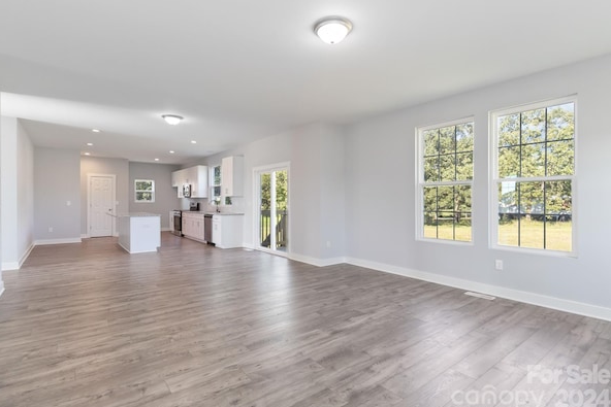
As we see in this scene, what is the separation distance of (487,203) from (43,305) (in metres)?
5.46

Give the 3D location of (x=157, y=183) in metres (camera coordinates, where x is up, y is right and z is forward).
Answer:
(0.76, -5.71, 12.13)

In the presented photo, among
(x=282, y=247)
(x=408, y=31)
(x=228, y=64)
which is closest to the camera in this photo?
(x=408, y=31)

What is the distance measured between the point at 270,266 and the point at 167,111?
10.4ft

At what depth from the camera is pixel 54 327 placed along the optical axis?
295 centimetres

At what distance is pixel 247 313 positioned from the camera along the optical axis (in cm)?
332

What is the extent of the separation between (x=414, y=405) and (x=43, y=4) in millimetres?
3732

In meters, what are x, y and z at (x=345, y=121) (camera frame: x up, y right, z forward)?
(1.50, 0.72, 5.76)

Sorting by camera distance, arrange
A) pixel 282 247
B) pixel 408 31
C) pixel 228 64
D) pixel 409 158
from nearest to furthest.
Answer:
pixel 408 31 → pixel 228 64 → pixel 409 158 → pixel 282 247

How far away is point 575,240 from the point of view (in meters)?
3.42

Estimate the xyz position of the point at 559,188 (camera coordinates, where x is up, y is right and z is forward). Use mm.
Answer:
(174, 2861, 3569)

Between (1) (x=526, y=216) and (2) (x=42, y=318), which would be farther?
(1) (x=526, y=216)

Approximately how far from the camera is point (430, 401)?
1.88 m

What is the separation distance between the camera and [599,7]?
2.44 metres

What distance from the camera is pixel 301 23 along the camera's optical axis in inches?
102

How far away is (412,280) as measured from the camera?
471cm

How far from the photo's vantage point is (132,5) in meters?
2.34

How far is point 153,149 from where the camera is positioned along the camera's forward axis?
8.93 m

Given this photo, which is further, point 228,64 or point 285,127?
point 285,127

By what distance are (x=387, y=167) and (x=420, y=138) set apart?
695 millimetres

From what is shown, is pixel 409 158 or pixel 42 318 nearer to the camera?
pixel 42 318

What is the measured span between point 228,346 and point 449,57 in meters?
3.46

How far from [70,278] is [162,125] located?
10.2 ft
